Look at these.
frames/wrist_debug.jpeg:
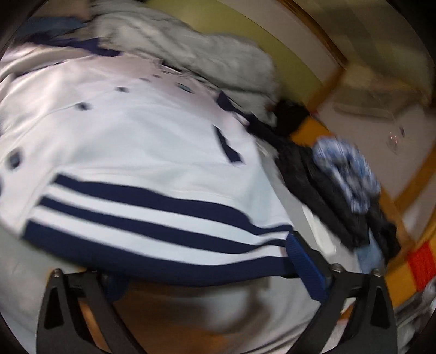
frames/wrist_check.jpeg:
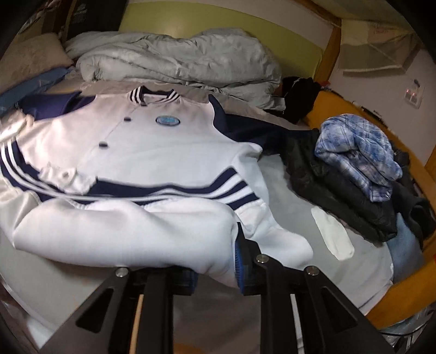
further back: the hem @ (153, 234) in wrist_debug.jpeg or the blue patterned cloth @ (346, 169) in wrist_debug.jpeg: The blue patterned cloth.
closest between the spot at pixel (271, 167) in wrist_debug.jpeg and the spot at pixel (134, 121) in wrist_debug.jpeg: The spot at pixel (134, 121) in wrist_debug.jpeg.
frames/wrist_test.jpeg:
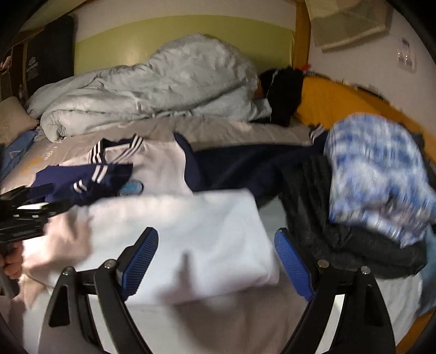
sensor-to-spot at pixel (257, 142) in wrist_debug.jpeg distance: 0.428 meters.
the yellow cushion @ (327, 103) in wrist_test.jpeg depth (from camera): 0.497 meters.
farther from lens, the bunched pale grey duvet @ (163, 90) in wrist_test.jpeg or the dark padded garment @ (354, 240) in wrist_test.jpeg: The bunched pale grey duvet.
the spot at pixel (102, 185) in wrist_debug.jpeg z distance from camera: 0.087 meters.
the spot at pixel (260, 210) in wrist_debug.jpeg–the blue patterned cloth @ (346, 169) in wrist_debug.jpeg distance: 0.230 meters.
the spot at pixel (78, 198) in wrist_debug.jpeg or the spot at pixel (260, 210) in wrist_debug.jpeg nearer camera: The spot at pixel (78, 198) in wrist_debug.jpeg.
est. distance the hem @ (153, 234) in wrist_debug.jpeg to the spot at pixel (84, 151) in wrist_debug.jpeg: 0.096 meters.
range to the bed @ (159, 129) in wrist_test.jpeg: 0.514 meters.
